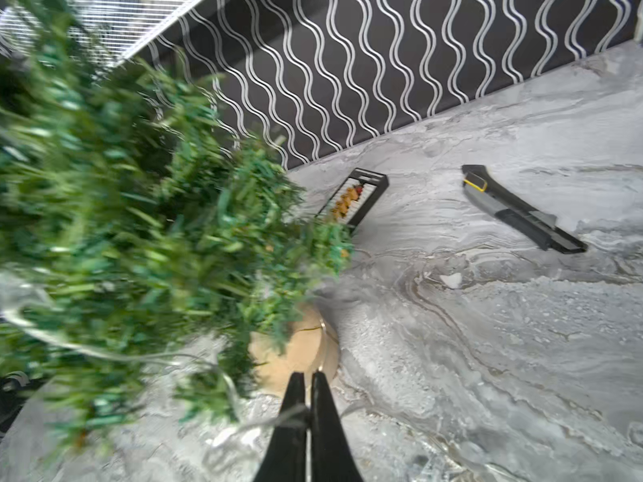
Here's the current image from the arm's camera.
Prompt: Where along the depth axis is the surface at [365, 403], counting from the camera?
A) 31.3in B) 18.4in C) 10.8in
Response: C) 10.8in

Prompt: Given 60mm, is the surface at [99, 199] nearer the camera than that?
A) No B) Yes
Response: A) No

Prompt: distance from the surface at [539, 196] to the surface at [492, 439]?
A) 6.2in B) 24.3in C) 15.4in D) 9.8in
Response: D) 9.8in

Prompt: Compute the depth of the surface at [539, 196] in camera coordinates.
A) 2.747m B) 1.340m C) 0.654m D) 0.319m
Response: D) 0.319m

